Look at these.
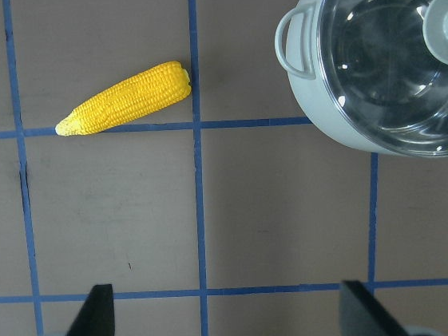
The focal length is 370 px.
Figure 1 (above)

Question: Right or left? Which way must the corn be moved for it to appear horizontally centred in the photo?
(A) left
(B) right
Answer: B

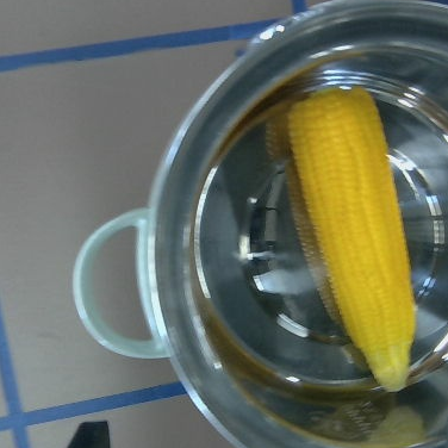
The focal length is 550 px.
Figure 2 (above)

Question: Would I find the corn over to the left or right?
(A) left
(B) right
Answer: B

